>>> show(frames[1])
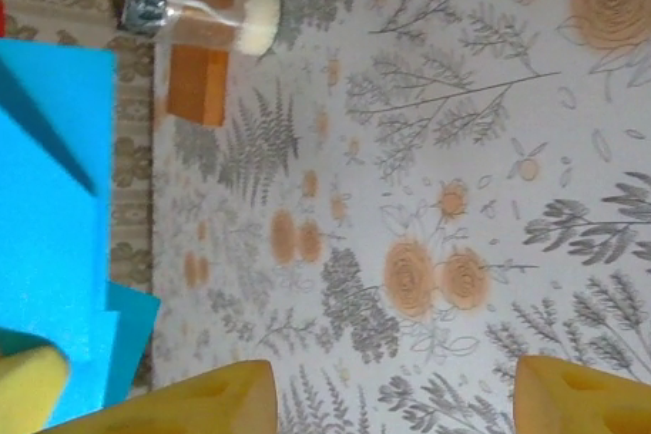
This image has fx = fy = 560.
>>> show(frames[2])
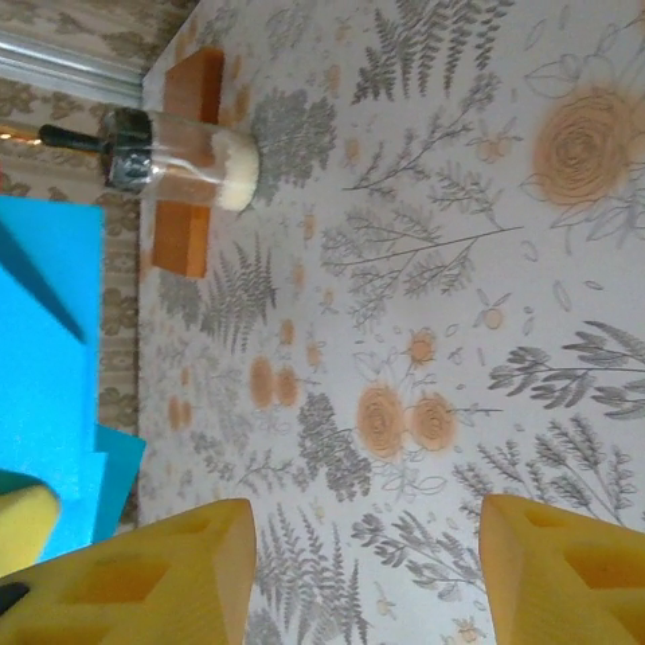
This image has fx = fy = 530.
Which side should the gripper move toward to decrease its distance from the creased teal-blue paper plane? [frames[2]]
left

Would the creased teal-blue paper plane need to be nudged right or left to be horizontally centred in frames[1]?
right

